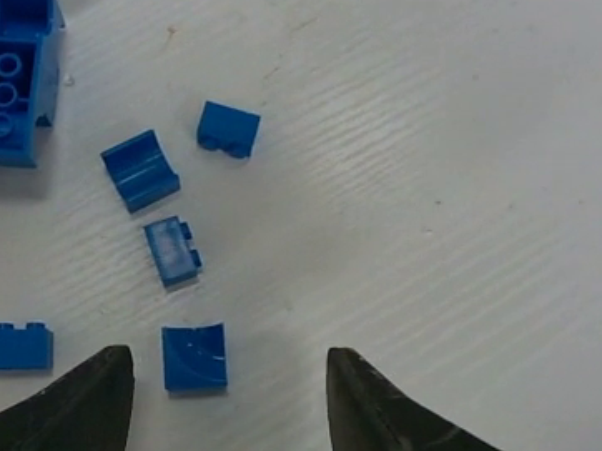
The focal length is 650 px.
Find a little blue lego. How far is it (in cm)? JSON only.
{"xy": [193, 358], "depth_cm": 16.7}
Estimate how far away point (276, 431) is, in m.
0.170
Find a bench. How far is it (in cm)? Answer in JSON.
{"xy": [526, 132], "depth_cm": 19.1}
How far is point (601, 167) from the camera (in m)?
0.190
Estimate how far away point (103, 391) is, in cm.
12.3
